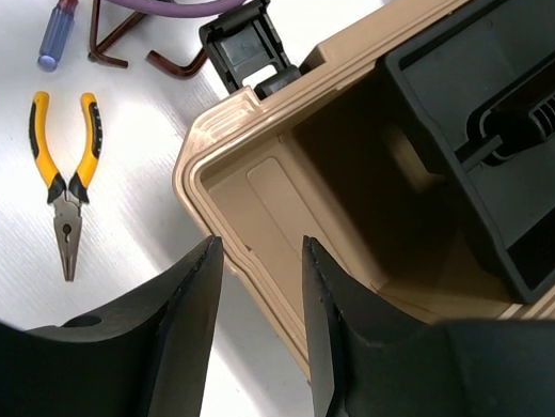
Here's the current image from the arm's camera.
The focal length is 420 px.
(1) pixel column 549, row 175 further from lens than pixel column 299, row 354
[1] Yes [2] No
Solution: 1
(2) Now find how far pixel column 430, row 127 is from pixel column 549, row 175.
[1] 84 mm [2] 162 mm
Solution: 2
(3) Is pixel column 227, row 142 located more distant from the camera compared to pixel column 498, row 218?
[1] Yes [2] No
Solution: 2
(4) distance from camera to pixel column 376, row 279?
[1] 218 mm [2] 446 mm
Solution: 2
(5) In this picture, how far from the camera is pixel column 61, row 200?
[1] 364 mm [2] 207 mm
Solution: 1
